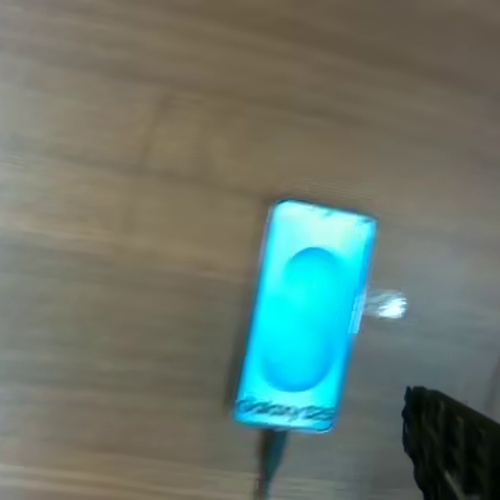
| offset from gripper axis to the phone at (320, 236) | right by 7.5 centimetres and down by 4.5 centimetres |
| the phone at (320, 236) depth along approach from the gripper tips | 18.9 centimetres |
